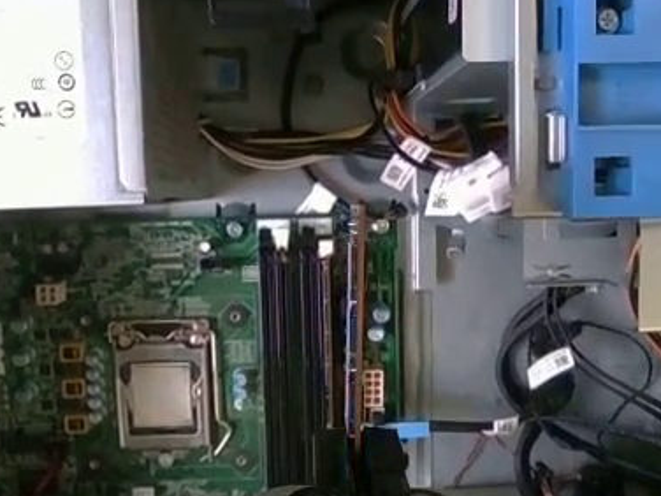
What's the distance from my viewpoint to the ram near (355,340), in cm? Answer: The ram near (355,340) sits about 34.0 centimeters away.
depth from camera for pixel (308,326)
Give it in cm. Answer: About 34.1 centimeters from the camera.
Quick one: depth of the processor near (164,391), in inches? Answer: 13.5 inches, roughly.
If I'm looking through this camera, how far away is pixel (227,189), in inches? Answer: I'd say 13.8 inches.
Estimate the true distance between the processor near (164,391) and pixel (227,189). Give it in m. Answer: They're about 0.106 meters apart.
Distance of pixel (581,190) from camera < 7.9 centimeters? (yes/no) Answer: no
